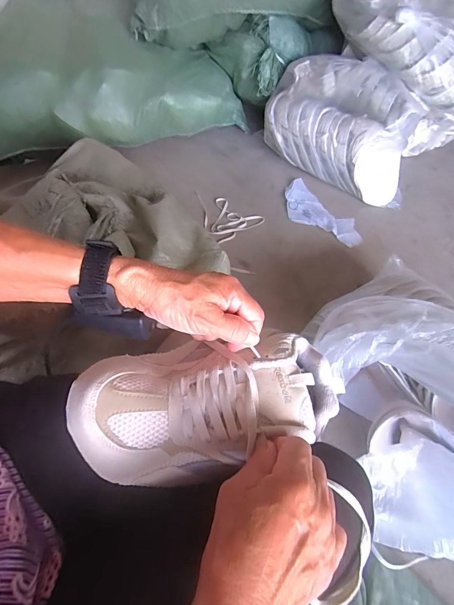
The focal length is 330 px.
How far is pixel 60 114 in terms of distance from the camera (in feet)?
3.356

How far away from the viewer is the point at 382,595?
19.52 inches

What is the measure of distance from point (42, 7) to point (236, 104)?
967 millimetres

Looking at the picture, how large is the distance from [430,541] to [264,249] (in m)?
0.664

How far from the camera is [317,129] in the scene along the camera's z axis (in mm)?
906

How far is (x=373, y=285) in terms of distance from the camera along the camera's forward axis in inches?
26.89

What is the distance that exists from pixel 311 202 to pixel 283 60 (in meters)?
0.496

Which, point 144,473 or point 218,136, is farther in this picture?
point 218,136

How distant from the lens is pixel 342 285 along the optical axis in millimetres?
802

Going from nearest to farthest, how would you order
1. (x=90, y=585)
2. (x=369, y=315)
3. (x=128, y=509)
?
1. (x=90, y=585)
2. (x=128, y=509)
3. (x=369, y=315)

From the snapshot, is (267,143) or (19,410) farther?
(267,143)

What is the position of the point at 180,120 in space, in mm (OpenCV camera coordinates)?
(-155, -627, 1111)

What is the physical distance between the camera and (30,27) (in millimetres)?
1228

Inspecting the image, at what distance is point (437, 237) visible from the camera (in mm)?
846

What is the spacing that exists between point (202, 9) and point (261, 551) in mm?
1288

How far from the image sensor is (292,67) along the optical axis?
0.955 metres

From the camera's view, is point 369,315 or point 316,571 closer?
point 316,571

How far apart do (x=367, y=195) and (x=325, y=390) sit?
0.786 metres

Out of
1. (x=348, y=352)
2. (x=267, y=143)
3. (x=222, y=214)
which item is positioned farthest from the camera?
(x=267, y=143)

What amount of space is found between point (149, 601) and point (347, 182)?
0.977 meters

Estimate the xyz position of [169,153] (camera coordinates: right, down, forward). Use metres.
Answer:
(-0.196, -0.530, 1.149)

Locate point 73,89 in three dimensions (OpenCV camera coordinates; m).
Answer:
(-0.474, -0.671, 1.029)

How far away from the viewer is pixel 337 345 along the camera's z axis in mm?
527
